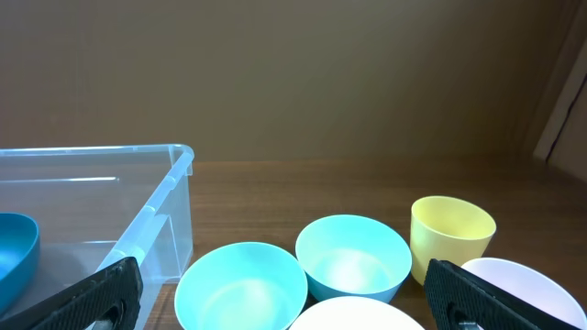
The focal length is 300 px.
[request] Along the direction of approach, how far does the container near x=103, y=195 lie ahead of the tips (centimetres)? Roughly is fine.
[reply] Around 24 centimetres forward.
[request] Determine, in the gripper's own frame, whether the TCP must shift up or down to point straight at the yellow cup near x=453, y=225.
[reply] It's down in the gripper's frame.
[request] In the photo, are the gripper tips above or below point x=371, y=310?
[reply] The gripper tips appear above point x=371, y=310 in the photo.
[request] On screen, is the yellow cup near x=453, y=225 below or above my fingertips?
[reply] The yellow cup near x=453, y=225 appears above the fingertips in the image.
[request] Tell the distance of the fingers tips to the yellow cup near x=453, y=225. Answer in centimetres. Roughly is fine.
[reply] I'd put it at 31 centimetres.
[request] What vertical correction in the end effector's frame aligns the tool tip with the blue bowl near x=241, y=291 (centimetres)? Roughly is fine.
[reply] You'd move 19 centimetres down.
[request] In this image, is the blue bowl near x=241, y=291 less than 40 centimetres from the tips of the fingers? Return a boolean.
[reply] True
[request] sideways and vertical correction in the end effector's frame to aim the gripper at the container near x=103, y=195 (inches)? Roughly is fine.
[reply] Go 9 inches to the left and 4 inches down.
